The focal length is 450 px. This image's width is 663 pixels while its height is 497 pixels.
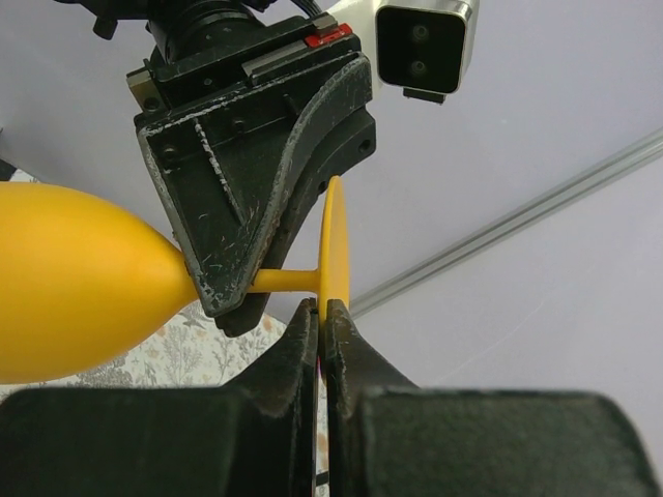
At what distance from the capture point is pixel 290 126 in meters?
0.19

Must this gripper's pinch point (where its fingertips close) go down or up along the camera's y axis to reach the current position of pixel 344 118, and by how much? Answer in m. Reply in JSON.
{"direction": "up", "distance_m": 0.078}

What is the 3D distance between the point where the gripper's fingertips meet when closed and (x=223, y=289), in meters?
0.04

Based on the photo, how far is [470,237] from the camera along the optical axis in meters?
0.91

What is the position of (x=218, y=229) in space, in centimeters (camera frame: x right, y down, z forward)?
(-4.3, -0.7, 16.8)

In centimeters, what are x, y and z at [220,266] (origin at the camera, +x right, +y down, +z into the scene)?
(-4.0, 0.7, 16.0)

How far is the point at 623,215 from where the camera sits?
76.3 cm

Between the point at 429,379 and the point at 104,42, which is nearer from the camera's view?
the point at 104,42

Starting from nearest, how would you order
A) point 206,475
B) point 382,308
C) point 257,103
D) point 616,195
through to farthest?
point 206,475
point 257,103
point 616,195
point 382,308

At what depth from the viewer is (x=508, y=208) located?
2.851 ft

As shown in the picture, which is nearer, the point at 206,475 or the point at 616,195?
the point at 206,475

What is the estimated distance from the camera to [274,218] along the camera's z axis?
0.17 metres

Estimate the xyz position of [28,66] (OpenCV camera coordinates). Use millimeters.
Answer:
(-401, -240, 583)

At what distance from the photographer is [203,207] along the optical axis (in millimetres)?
173

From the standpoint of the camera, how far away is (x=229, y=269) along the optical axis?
159 millimetres

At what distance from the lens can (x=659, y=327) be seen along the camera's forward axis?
64.9 centimetres

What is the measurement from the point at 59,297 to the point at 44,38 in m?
0.57

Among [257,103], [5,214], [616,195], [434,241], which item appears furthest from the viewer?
[434,241]

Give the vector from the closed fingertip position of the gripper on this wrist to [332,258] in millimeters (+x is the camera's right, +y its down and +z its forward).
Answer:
(3, -17, 9)

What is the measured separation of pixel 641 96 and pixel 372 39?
0.71m

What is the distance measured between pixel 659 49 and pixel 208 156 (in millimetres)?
768

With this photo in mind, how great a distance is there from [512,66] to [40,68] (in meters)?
0.66

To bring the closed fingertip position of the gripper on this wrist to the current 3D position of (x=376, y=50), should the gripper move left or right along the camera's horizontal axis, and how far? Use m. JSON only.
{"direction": "right", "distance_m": 0.025}

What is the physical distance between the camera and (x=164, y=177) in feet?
0.58

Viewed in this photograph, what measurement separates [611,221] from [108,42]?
82.4 centimetres

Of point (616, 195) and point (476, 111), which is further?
point (616, 195)

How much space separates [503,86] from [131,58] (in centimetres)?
53.6
